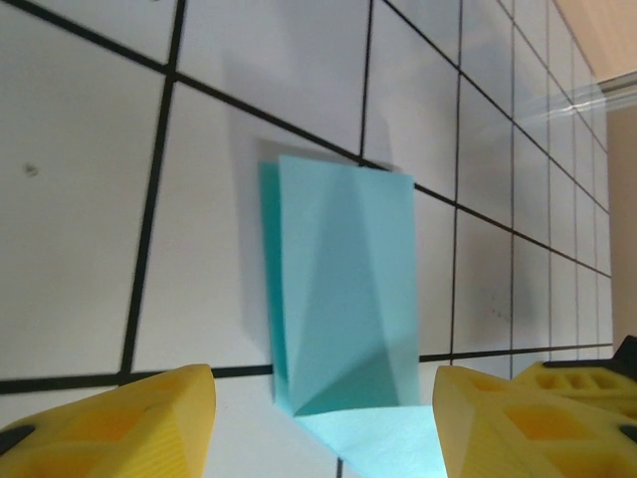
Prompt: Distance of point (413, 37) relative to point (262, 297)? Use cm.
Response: 19.0 cm

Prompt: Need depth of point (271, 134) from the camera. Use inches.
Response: 6.3 in

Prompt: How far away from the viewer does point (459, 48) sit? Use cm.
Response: 28.4 cm

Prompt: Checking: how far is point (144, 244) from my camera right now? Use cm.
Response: 12.4 cm

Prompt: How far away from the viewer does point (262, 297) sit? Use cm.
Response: 15.4 cm

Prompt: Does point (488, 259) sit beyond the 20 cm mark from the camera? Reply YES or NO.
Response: YES

